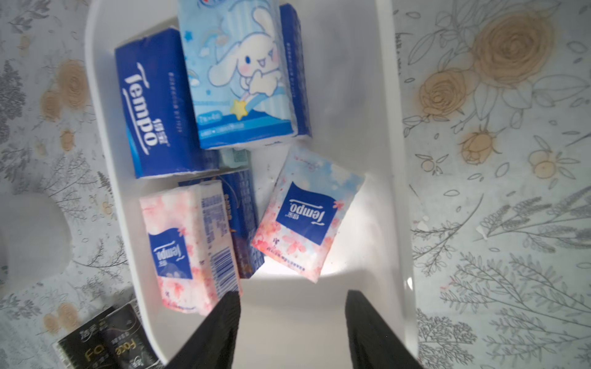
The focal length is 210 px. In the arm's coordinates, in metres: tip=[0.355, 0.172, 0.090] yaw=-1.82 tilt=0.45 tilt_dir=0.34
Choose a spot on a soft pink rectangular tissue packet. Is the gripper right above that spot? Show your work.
Soft pink rectangular tissue packet: pixel (185, 218)
Going straight down, the gripper lands at: (310, 262)
Offset right in the image: about -0.065 m
Offset up in the image: about 0.031 m
Image right, in the arm's axes = (cos(yaw), sin(yaw)) = (cos(-1.82), sin(-1.82)) = (-0.247, -0.969)
Image up, in the arm's axes = (-sin(yaw), cos(yaw)) = (0.969, -0.247)
Move = offset right * image right + offset up * image up = -0.065 * (-0.247, -0.969) + 0.031 * (0.969, -0.247) = (0.046, 0.055) m
Target = tip + move = (0.355, 0.172) + (0.046, 0.055) = (0.401, 0.227) m
Length of the move = sqrt(0.046^2 + 0.055^2) = 0.072 m
Lined up (within 0.02 m)? 0.072 >= 0.02, so no
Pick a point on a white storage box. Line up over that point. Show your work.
White storage box: pixel (349, 137)
Going straight down, the gripper lands at: (310, 262)
Offset right in the image: about 0.023 m
Offset up in the image: about 0.077 m
Image right, in the arm's axes = (cos(yaw), sin(yaw)) = (cos(-1.82), sin(-1.82)) = (-0.247, -0.969)
Image up, in the arm's axes = (-sin(yaw), cos(yaw)) = (0.969, -0.247)
Move = offset right * image right + offset up * image up = 0.023 * (-0.247, -0.969) + 0.077 * (0.969, -0.247) = (0.069, -0.041) m
Target = tip + move = (0.355, 0.172) + (0.069, -0.041) = (0.424, 0.131) m
Length of the move = sqrt(0.069^2 + (-0.041)^2) = 0.080 m
Lined up before moving (within 0.02 m)? 0.080 >= 0.02, so no
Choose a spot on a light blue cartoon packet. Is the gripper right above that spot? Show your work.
Light blue cartoon packet: pixel (231, 31)
Going straight down, the gripper lands at: (310, 262)
Offset right in the image: about -0.033 m
Offset up in the image: about 0.117 m
Image right, in the arm's axes = (cos(yaw), sin(yaw)) = (cos(-1.82), sin(-1.82)) = (-0.247, -0.969)
Image up, in the arm's axes = (-sin(yaw), cos(yaw)) = (0.969, -0.247)
Move = offset right * image right + offset up * image up = -0.033 * (-0.247, -0.969) + 0.117 * (0.969, -0.247) = (0.122, 0.003) m
Target = tip + move = (0.355, 0.172) + (0.122, 0.003) = (0.477, 0.175) m
Length of the move = sqrt(0.122^2 + 0.003^2) = 0.122 m
Lined up (within 0.02 m)? 0.122 >= 0.02, so no
